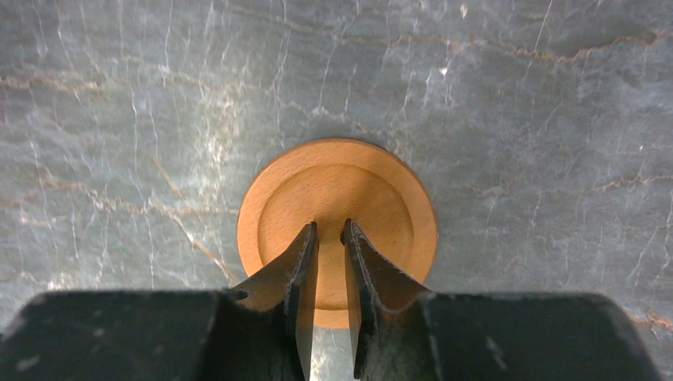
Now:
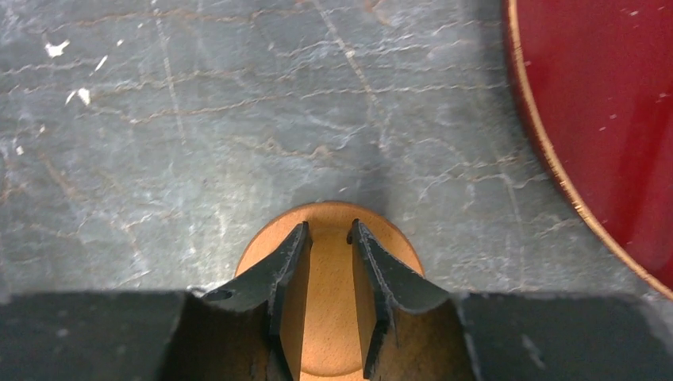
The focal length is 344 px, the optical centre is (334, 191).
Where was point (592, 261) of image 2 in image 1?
out of view
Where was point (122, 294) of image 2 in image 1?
on the gripper
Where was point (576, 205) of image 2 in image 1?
out of view
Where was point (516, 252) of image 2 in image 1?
out of view
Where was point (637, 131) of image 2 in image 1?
out of view
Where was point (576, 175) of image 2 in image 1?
out of view
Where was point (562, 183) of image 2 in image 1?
out of view
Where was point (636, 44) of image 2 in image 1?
out of view
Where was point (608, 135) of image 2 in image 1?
out of view
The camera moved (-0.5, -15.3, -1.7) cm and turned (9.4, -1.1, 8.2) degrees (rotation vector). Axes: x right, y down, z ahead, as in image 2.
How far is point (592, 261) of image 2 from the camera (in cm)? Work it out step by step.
In image 1: out of view, so can't triangulate
Depth ≈ 15.7 cm
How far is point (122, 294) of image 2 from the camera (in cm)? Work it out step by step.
In image 1: it moves with the camera, so can't triangulate
Depth ≈ 3.5 cm
